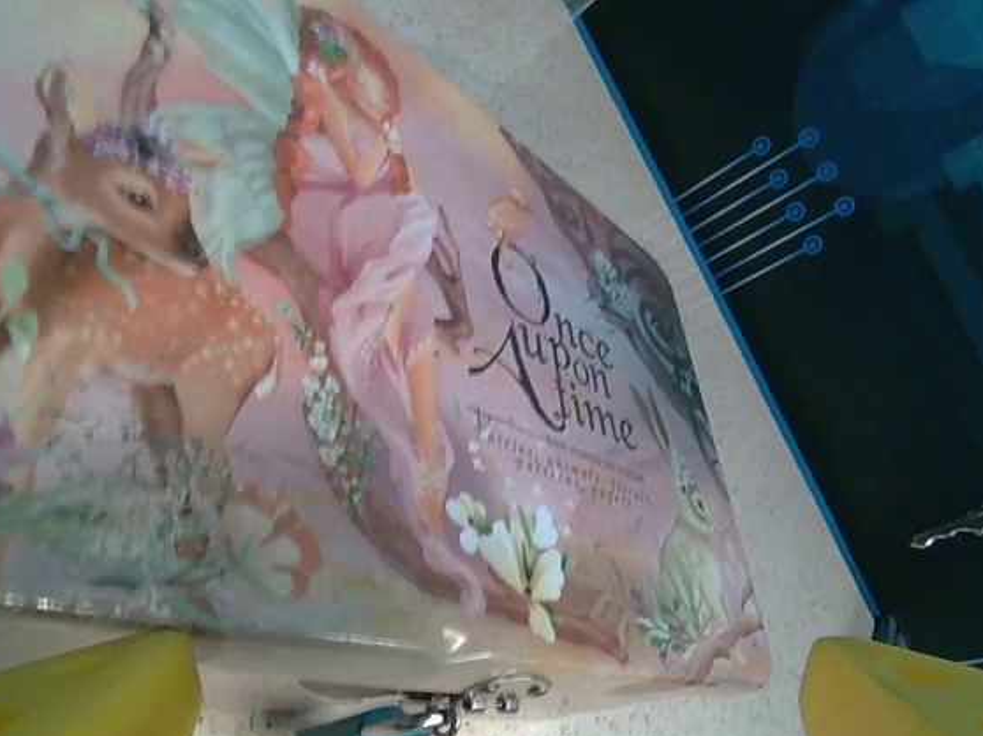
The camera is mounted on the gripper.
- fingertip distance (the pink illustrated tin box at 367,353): 7.1 cm
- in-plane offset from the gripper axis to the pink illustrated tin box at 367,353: 2.7 cm left, 2.2 cm up
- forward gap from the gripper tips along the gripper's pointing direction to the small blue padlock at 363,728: 3.8 cm
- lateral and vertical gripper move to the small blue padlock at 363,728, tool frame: 3.0 cm left, 6.0 cm down
